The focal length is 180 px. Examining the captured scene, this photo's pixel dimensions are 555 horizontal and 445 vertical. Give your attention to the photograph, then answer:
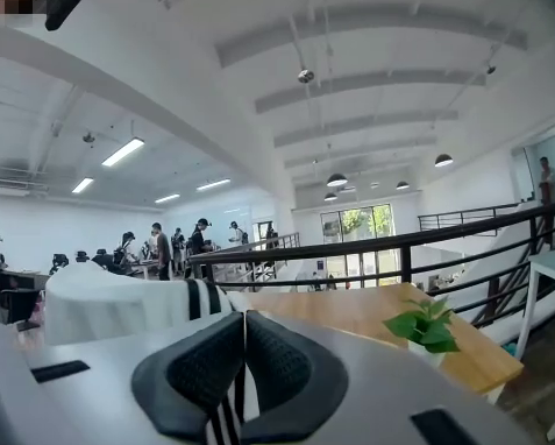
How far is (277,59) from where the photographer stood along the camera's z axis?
2265 mm

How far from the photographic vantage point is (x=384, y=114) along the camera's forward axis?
406.6cm

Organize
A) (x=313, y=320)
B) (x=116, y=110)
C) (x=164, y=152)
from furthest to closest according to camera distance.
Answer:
(x=164, y=152), (x=116, y=110), (x=313, y=320)

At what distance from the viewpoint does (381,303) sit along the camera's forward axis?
76.3cm

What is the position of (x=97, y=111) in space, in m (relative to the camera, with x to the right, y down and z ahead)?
(-3.083, -2.041, 1.821)

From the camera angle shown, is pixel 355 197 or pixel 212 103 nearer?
pixel 212 103

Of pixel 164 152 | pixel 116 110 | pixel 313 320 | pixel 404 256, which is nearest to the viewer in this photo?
pixel 313 320

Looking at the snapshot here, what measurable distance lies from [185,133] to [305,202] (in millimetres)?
5636

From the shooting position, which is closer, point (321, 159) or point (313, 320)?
point (313, 320)

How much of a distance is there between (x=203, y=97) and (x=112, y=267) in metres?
2.040

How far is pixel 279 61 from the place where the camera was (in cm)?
230.1

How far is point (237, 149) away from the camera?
235.4 cm

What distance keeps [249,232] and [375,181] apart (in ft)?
16.596

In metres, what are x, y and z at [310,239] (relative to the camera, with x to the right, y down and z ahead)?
(1.193, 0.610, 6.472)

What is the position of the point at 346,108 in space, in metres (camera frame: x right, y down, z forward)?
(1.723, -2.685, 3.802)

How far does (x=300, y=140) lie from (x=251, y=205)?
2.513 meters

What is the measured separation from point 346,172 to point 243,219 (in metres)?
4.199

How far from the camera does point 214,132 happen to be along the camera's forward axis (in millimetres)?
1749

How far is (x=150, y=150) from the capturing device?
12.067 feet

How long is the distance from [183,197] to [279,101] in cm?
459.8

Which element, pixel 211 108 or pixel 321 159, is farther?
pixel 321 159

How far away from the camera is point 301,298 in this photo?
972mm

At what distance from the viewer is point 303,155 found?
588.2 centimetres
